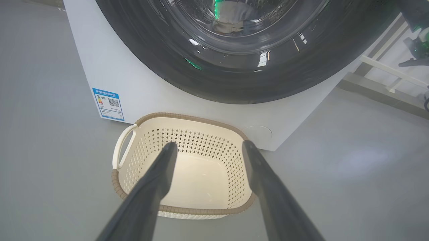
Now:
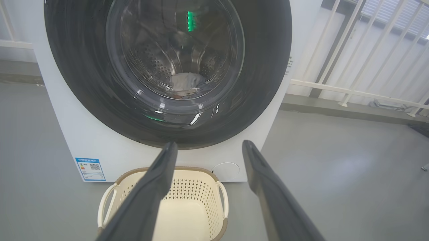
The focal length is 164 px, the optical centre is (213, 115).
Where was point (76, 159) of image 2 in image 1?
[93, 90]
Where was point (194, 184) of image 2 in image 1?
[219, 143]
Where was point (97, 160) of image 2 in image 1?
[116, 96]
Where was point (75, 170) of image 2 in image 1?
[91, 103]
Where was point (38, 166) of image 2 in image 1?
[54, 94]
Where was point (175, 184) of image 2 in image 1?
[199, 138]
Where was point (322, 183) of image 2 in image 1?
[353, 169]
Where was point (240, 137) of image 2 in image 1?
[286, 101]
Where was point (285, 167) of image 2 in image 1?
[316, 145]
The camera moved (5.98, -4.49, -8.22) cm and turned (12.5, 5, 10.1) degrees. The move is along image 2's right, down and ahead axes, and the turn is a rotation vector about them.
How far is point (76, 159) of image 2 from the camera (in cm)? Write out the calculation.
Match in image 1: (93, 90)
Lens distortion: too large to triangulate
Estimated depth ≈ 44.8 cm
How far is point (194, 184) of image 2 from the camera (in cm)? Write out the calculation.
Match in image 1: (219, 143)
Lens distortion: small
Without the rotation = (219, 143) rotated by (-12.5, -5, -10.1) degrees = (213, 181)
Disparity in x = 213 − 194 = 19 px
Pixels from centre = 213 − 213 = 0 px
Depth = (focal length × move right − pixels from centre × move ahead) / disparity = (164 × 5.98 − 0 × (-8.22)) / 19 = (980.72 − 0) / 19 = 980.72 / 19 = 51.6 cm
